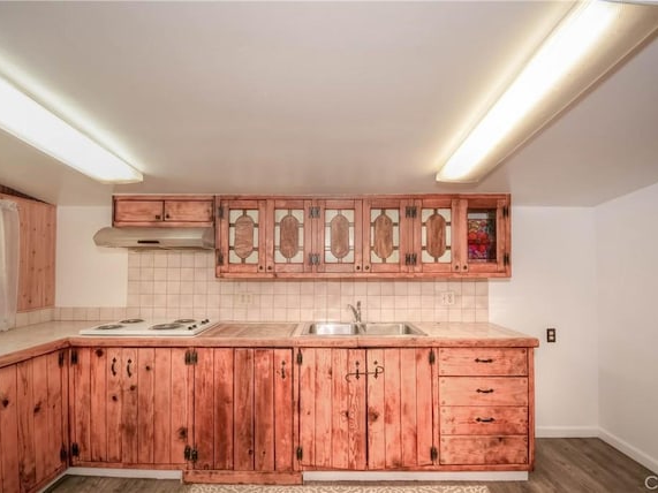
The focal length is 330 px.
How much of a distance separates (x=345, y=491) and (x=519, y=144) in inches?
93.3

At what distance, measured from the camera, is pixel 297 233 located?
111 inches

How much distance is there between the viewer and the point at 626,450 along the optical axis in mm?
2547

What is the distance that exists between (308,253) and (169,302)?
56.6 inches

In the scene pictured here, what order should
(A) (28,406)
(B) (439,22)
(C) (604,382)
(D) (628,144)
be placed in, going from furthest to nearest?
(C) (604,382), (A) (28,406), (D) (628,144), (B) (439,22)

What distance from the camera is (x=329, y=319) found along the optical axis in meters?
3.06

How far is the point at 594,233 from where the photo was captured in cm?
294

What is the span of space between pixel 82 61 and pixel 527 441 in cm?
322

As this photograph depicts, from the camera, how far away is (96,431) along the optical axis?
2428mm

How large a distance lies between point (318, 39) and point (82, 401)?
111 inches

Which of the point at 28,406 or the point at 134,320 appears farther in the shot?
the point at 134,320

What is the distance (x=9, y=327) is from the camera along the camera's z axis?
105 inches

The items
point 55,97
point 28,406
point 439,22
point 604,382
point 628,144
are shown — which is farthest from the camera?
point 604,382

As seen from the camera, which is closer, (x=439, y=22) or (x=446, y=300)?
(x=439, y=22)

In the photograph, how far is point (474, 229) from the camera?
2.82 metres

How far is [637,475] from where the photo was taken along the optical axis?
2291 mm

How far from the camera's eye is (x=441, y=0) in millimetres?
933

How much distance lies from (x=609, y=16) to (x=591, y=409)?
3327 millimetres

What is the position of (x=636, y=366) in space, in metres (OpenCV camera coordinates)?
(2.37, 0.92, 2.47)

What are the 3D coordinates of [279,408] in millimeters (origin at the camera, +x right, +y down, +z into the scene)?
(-347, 1145, 2363)

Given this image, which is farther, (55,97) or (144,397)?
(144,397)

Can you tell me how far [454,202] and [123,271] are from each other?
3.06 m

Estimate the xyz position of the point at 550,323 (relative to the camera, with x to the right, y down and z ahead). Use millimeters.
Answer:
(2023, 699, 2963)
